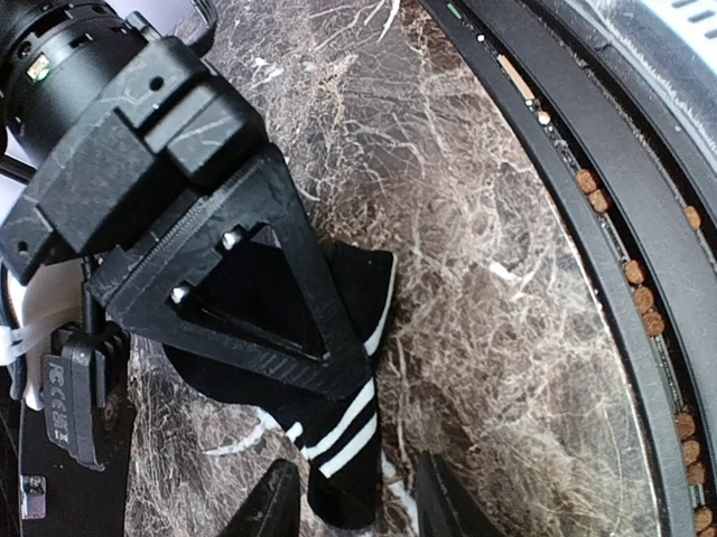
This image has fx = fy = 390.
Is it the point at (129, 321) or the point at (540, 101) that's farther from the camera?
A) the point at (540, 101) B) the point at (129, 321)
A) the point at (540, 101)
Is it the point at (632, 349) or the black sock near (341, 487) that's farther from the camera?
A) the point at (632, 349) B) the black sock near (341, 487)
B) the black sock near (341, 487)
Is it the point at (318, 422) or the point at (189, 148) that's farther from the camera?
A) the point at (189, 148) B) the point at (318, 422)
B) the point at (318, 422)
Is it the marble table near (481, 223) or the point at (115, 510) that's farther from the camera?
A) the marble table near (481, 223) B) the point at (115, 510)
B) the point at (115, 510)
